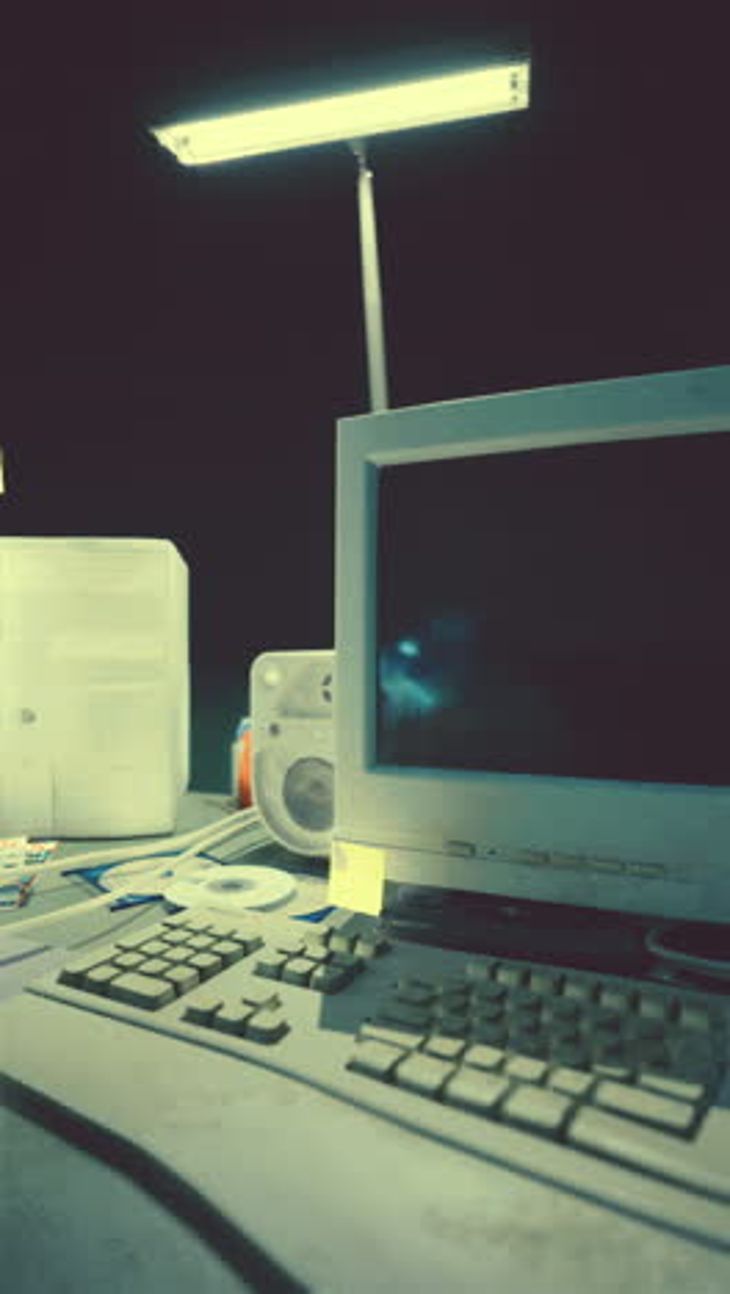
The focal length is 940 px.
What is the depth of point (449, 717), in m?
0.688
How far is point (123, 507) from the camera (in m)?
1.374
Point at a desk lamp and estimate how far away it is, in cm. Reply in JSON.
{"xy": [355, 134], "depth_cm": 97.1}
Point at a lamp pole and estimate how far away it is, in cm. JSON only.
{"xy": [371, 277], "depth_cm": 102.4}
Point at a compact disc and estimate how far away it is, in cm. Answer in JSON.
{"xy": [230, 888], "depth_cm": 76.6}
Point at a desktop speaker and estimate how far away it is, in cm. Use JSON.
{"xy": [294, 747], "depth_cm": 88.3}
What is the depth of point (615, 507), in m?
0.642
